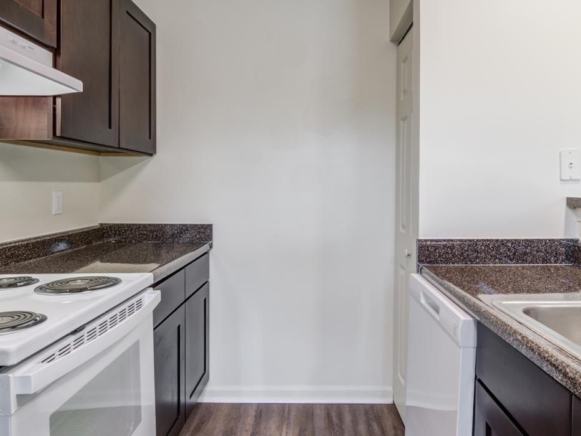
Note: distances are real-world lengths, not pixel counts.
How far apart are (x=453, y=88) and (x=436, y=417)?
1160mm

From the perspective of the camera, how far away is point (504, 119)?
1.73 meters

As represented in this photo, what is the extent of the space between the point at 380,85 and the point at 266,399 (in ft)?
5.86

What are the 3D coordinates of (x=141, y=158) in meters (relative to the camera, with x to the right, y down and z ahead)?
(-0.81, -0.32, 2.38)

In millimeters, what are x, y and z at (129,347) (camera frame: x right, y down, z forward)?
(-459, 367, 1245)

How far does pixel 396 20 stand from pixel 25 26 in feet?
5.24

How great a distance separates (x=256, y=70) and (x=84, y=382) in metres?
1.82

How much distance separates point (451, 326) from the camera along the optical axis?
1.20 metres

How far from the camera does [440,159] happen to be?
1.74 metres

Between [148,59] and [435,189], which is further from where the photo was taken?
[148,59]

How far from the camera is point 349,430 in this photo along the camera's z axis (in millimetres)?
2159

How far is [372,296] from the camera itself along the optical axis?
2.42 meters

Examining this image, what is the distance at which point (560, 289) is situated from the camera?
1296 millimetres

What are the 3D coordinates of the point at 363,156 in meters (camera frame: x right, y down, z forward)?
(0.38, -0.33, 2.38)

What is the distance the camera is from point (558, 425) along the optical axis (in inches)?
31.0

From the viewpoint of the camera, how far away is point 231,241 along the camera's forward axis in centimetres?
241

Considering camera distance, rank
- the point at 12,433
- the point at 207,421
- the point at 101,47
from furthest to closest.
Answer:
the point at 207,421 → the point at 101,47 → the point at 12,433

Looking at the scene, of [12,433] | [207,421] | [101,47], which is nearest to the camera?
[12,433]

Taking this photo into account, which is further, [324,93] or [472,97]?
[324,93]

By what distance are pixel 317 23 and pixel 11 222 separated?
68.6 inches

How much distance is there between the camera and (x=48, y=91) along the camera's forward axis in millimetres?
1341

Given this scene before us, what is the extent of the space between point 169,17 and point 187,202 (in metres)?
0.99

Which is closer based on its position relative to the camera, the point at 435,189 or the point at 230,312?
the point at 435,189
